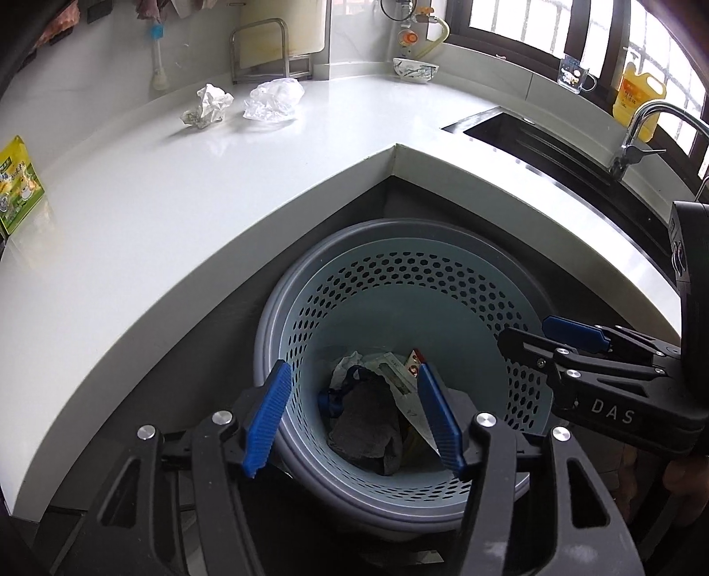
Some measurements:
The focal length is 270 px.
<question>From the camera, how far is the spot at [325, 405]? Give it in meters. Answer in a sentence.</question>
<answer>From where the picture was taken, the spot at [325, 405] is about 0.330 m away.</answer>
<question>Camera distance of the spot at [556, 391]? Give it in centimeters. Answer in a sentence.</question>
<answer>The spot at [556, 391] lies at roughly 8.9 cm from the camera.</answer>
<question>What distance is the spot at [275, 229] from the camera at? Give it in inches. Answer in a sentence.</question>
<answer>The spot at [275, 229] is at a depth of 6.5 in.</answer>
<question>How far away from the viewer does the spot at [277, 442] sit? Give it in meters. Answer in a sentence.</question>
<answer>In camera coordinates, the spot at [277, 442] has a depth of 0.141 m.</answer>
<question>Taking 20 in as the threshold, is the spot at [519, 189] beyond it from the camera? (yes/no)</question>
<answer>no</answer>
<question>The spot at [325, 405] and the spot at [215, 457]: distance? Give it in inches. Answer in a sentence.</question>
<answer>The distance of the spot at [325, 405] from the spot at [215, 457] is about 11.5 in.</answer>
